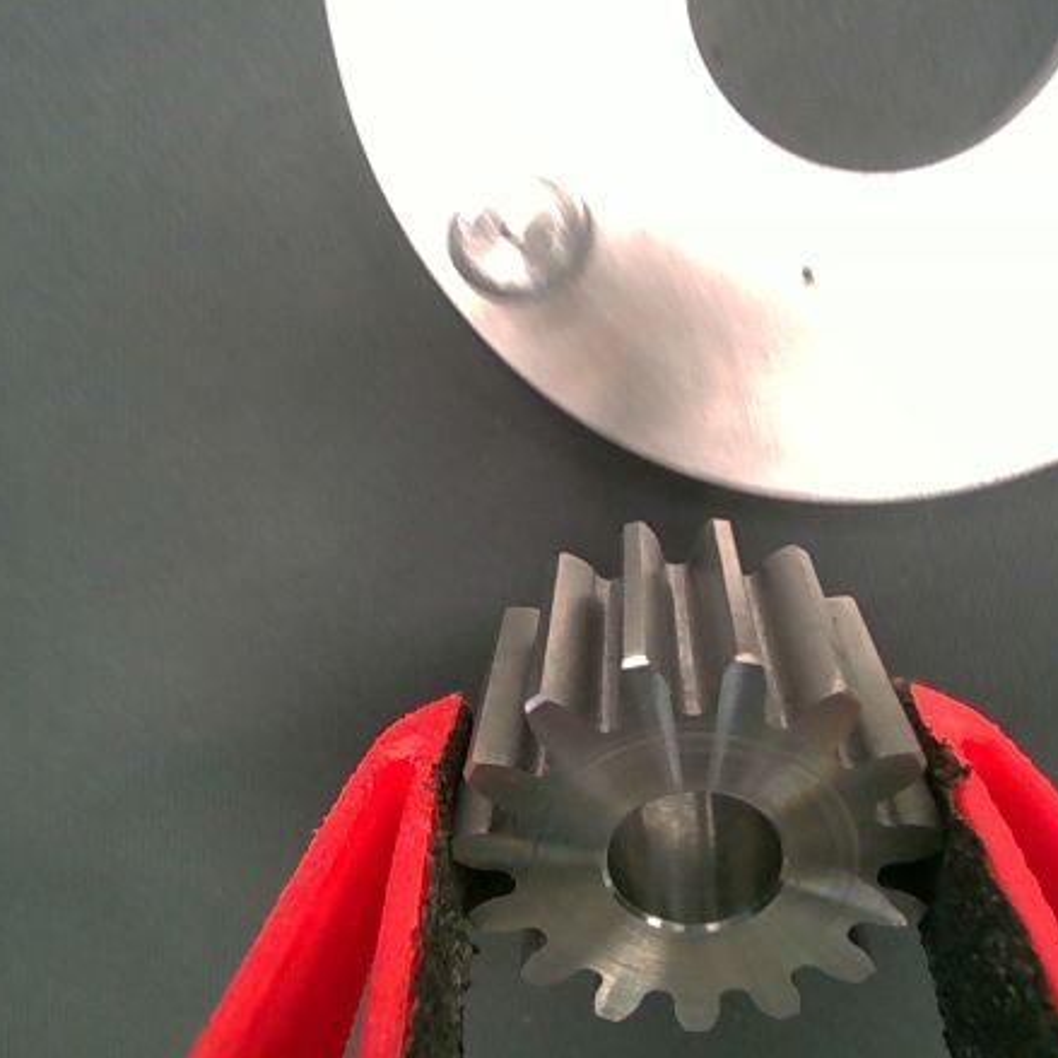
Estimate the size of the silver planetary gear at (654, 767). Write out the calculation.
Physical size ≈ 4.1 cm
Edge pixels: (477, 721), (939, 842)
Size in the image = √((939 − 477)² + (842 − 721)²) = 478 px
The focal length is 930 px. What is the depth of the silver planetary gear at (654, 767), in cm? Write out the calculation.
Distance = focal length × physical size ÷ size in the image = 930 × 4.1 ÷ 478 = 8.0 cm
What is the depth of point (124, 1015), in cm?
17.5
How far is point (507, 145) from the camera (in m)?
0.117
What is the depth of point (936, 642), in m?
0.146
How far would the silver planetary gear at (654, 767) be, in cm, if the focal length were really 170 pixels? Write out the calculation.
Distance = focal length × physical size ÷ size in the image = 170 × 4.1 ÷ 478 = 1.5 cm
